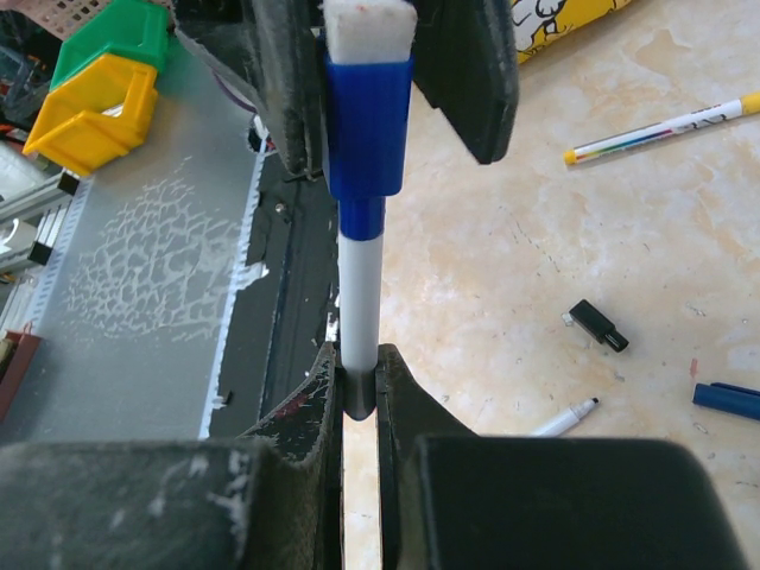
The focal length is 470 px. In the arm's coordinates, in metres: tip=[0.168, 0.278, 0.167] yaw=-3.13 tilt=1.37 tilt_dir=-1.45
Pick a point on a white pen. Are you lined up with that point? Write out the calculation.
White pen: pixel (571, 416)
Spot straight below the gripper: (494, 430)
Error right in the picture ~ 0.045 m
Error up in the picture ~ 0.002 m
Picture right, in the arm's axes = (cos(yaw), sin(yaw)) = (cos(-3.13), sin(-3.13)) = (-1.000, -0.012)
Picture up, in the arm's axes = (-sin(yaw), cos(yaw)) = (0.012, -1.000)
Move = error right * picture right + error up * picture up = 0.045 * (-1.000, -0.012) + 0.002 * (0.012, -1.000) = (-0.045, -0.003) m
New position = tip + move = (0.168, 0.278) + (-0.045, -0.003) = (0.123, 0.275) m
Distance to move = sqrt((-0.045)**2 + (-0.003)**2) = 0.045 m
Lined up (within 0.02 m)? 0.045 >= 0.02, so no
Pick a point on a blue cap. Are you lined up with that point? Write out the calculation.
Blue cap: pixel (368, 95)
Spot straight below the gripper: (494, 430)
Error right in the picture ~ 0.045 m (as if seen from straight overhead; perspective puts the point's pixel left of the landing spot)
Error up in the picture ~ 0.005 m
Picture right, in the arm's axes = (cos(yaw), sin(yaw)) = (cos(-3.13), sin(-3.13)) = (-1.000, -0.012)
Picture up, in the arm's axes = (-sin(yaw), cos(yaw)) = (0.012, -1.000)
Move = error right * picture right + error up * picture up = 0.045 * (-1.000, -0.012) + 0.005 * (0.012, -1.000) = (-0.045, -0.006) m
New position = tip + move = (0.168, 0.278) + (-0.045, -0.006) = (0.123, 0.272) m
Distance to move = sqrt((-0.045)**2 + (-0.006)**2) = 0.045 m
Lined up (within 0.02 m)? 0.045 >= 0.02, so no
